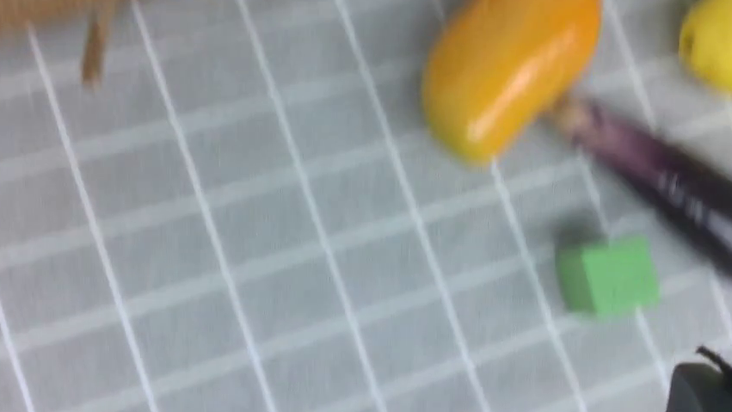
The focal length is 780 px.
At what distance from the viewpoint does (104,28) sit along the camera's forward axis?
37.6 cm

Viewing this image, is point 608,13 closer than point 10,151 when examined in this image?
No

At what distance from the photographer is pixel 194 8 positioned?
0.384 metres

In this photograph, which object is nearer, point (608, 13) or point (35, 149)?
point (35, 149)

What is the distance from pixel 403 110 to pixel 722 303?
0.197 metres

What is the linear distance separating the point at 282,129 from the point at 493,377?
159 mm

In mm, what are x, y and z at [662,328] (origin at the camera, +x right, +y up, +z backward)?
(154, -63, -393)

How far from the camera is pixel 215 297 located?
1.193ft

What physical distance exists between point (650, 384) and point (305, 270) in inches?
7.28

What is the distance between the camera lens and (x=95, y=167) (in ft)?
1.199

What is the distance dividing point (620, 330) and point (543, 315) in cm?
4.2

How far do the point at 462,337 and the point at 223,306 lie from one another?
11.5 cm

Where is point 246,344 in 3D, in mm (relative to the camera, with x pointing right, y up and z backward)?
(-55, -64, -362)

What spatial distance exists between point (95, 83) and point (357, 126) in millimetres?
122

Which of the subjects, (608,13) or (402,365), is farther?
(608,13)

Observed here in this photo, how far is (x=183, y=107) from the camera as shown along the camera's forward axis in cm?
37.6

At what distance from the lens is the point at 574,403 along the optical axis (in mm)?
380

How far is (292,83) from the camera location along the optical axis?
15.18 inches

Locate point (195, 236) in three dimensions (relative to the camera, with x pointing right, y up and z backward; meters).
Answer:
(-0.079, -0.014, -0.367)

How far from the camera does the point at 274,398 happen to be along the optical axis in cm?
36.0

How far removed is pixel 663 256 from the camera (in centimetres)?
40.0
